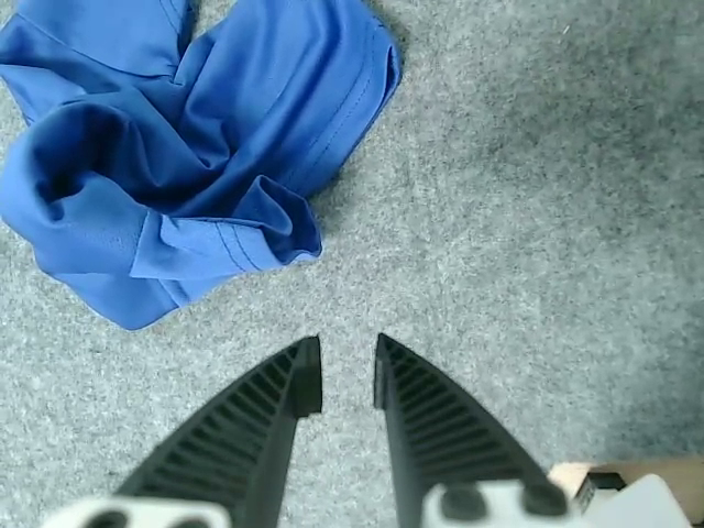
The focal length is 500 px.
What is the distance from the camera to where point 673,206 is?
21.5 centimetres

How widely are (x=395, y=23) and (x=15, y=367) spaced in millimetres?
326

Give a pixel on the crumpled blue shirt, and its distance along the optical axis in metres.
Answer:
[166,165], 0.244 metres

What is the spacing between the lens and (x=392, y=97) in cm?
24.4

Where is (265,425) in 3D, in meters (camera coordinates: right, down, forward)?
(-0.017, 0.032, 0.099)

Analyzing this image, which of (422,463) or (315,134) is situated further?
(315,134)

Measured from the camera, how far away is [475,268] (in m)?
0.24

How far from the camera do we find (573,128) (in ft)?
0.73

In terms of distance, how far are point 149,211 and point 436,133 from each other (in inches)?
5.34

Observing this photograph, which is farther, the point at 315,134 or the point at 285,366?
the point at 315,134

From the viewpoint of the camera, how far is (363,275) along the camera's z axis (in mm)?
258

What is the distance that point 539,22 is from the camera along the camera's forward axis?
0.22 metres

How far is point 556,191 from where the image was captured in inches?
8.97

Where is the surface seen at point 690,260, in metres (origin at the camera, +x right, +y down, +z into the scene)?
(0.147, -0.002, 0.215)

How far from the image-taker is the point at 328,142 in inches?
9.81

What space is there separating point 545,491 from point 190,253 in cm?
15.4

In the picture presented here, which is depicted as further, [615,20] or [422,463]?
[615,20]

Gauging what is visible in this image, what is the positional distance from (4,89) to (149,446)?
0.24 metres
